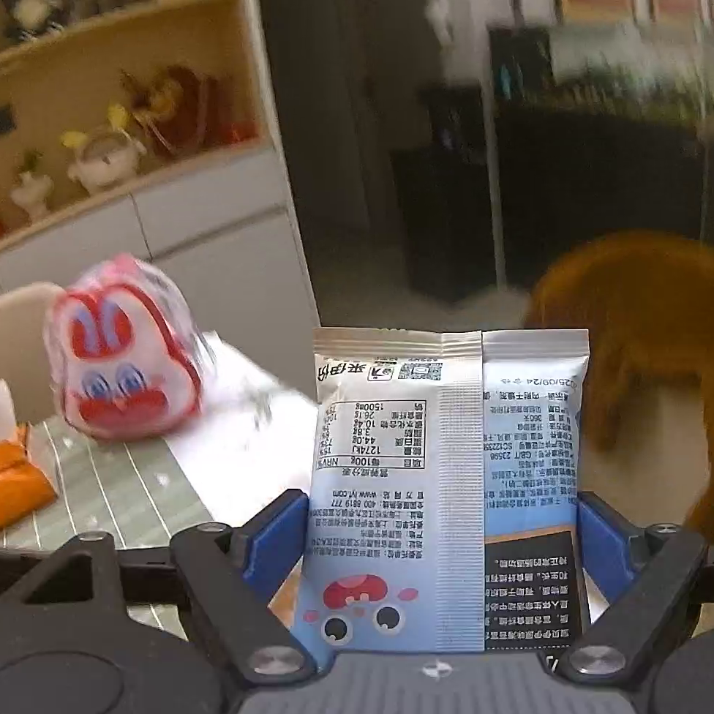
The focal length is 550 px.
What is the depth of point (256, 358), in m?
1.62
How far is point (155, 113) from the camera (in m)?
1.35
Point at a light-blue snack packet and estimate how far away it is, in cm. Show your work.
Position in the image: (445, 485)
Endpoints: (309, 496), (576, 500)
Apparent span = sqrt((576 - 309)^2 + (500 - 496)^2) = 267 px
Physical span: about 6.6 cm
Depth = focal length * physical span / apparent span = 550 * 6.6 / 267 = 13.6 cm
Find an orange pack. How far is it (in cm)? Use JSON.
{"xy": [17, 485], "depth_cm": 49.9}
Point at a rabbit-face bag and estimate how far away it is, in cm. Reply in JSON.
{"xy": [127, 368], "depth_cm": 57.1}
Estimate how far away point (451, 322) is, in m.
2.47
